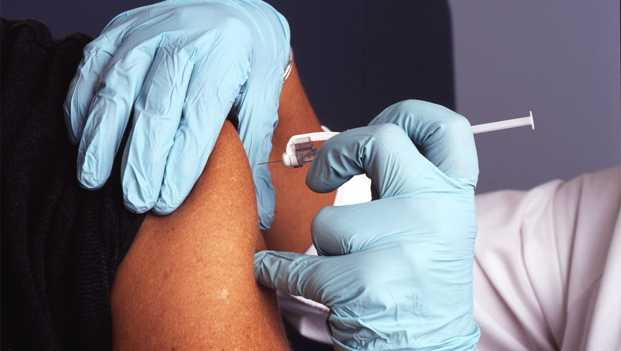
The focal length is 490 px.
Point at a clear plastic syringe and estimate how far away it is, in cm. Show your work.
Pixel: (307, 148)
Endpoints: (259, 163), (533, 120)
Span in the image = √((533 − 259)² + (163 − 120)²) = 277 px
Actual span ≈ 13.8 cm
Depth = focal length × actual span ÷ span in the image = 490 × 13.8 ÷ 277 = 24.4 cm
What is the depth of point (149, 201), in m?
0.22
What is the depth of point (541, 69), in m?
0.31
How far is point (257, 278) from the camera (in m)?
0.22
